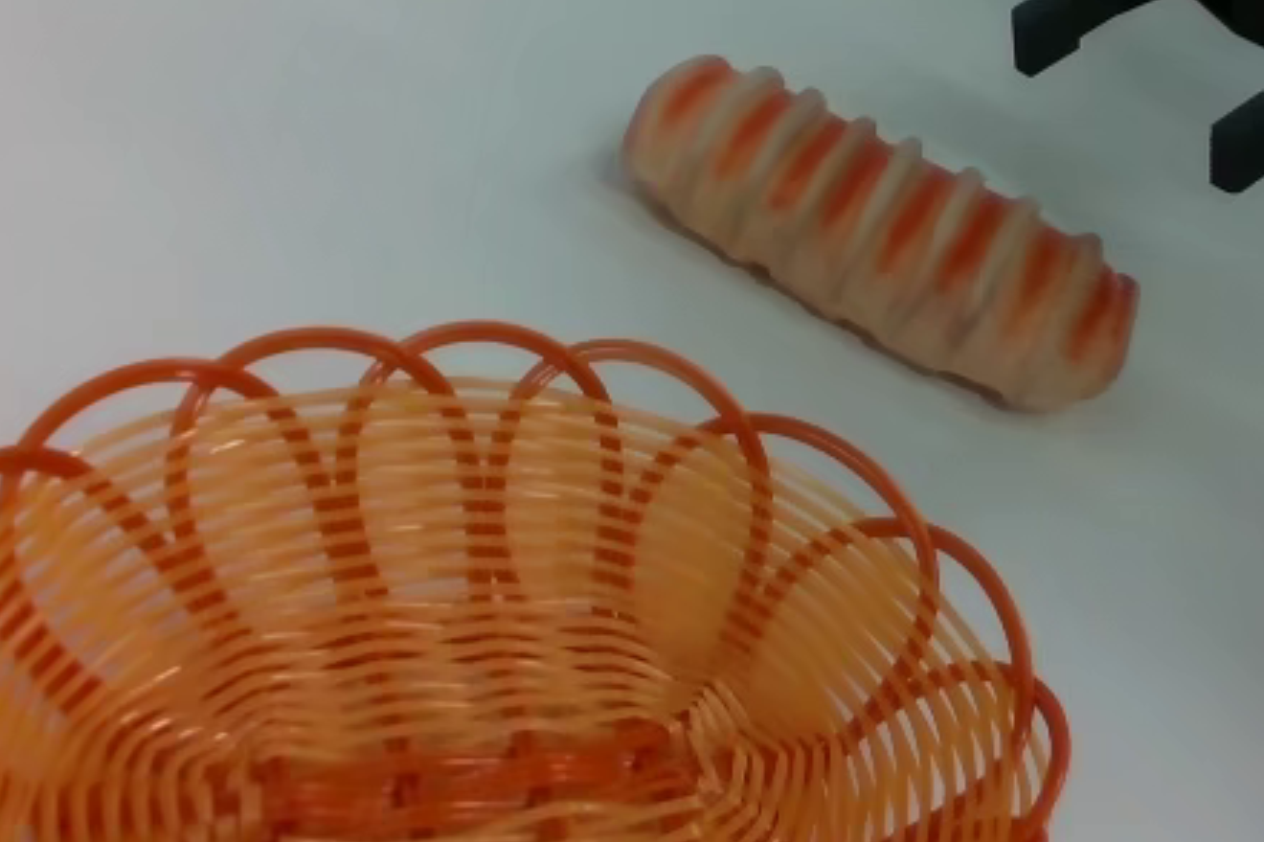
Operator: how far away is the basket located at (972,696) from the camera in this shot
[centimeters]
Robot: About 31 centimeters
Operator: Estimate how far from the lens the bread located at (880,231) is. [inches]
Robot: About 17 inches
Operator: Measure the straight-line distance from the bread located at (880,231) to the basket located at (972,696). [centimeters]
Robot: About 15 centimeters
